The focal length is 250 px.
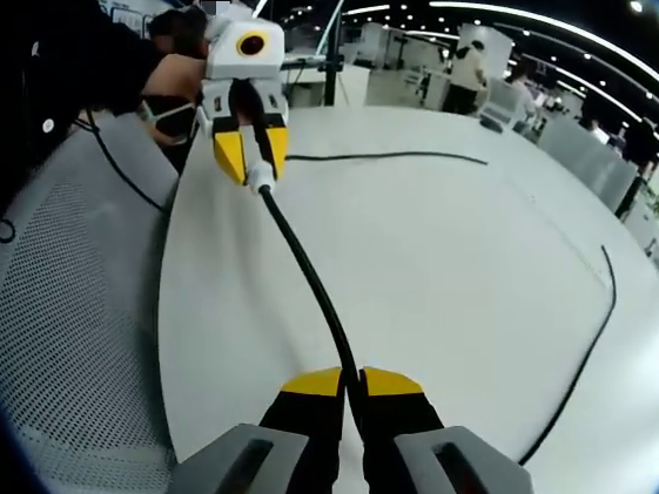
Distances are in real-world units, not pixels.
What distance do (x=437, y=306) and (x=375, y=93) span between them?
4495 millimetres

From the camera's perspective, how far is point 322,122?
0.512 meters

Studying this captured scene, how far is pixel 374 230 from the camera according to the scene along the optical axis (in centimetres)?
26.5

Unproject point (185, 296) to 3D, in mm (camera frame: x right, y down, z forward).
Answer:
(-130, 44, 194)

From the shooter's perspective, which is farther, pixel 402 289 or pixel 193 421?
pixel 402 289

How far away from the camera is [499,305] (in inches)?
7.85

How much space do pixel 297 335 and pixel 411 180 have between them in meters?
0.281

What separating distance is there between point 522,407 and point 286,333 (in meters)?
0.210

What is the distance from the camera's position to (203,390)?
14.0 centimetres

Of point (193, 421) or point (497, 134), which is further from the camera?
point (497, 134)

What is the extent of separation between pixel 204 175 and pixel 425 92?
14.068 feet

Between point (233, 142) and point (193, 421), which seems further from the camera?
point (233, 142)

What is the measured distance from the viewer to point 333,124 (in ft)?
1.651

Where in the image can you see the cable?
(314, 288)

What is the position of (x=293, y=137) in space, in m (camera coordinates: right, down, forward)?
(-0.071, -0.208, 0.439)

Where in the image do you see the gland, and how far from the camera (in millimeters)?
(259, 177), 175 millimeters

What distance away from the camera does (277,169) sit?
190mm

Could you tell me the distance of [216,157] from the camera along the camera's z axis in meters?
0.185

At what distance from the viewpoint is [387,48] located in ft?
13.560
